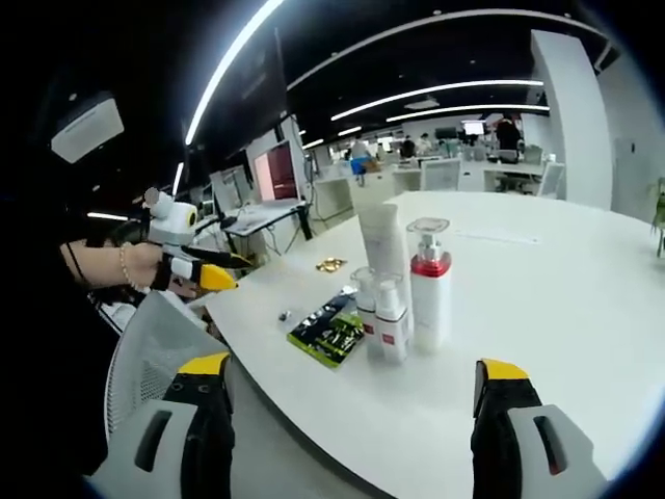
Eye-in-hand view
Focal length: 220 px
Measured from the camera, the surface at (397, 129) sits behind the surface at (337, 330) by 4527 mm.
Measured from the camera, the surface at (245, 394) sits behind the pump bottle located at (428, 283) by 39 mm.
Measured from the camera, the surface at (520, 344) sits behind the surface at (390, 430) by 36 mm.
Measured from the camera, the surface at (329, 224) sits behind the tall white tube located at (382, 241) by 3325 mm.
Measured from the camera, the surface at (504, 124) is 2877 mm away.
